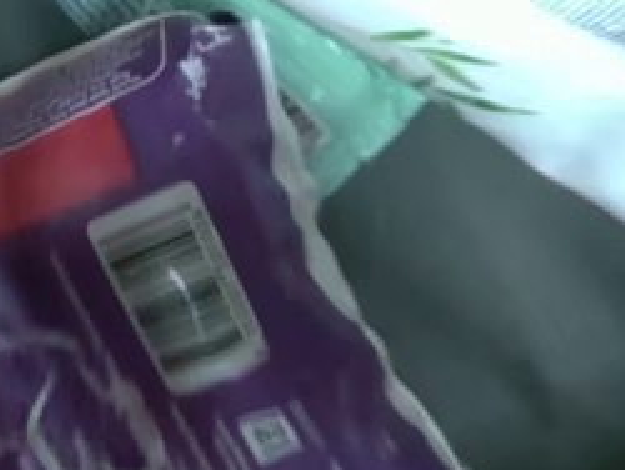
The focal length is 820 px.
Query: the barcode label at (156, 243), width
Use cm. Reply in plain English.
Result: Best guess: 1.8 cm.
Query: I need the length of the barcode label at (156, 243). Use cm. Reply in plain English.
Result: I'd say 3.2 cm.
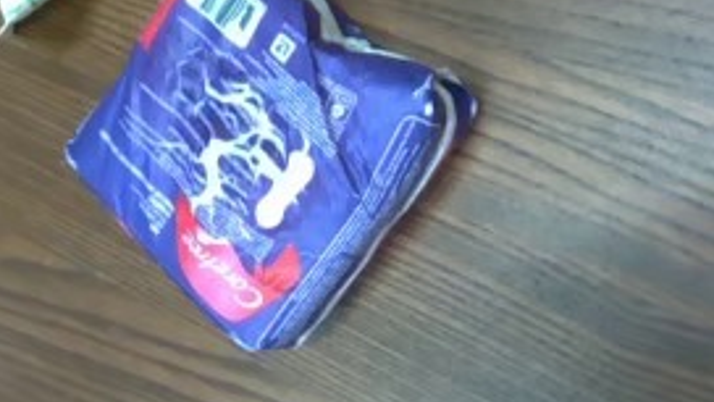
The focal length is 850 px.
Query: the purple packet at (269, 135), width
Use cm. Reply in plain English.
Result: Best guess: 12.2 cm.
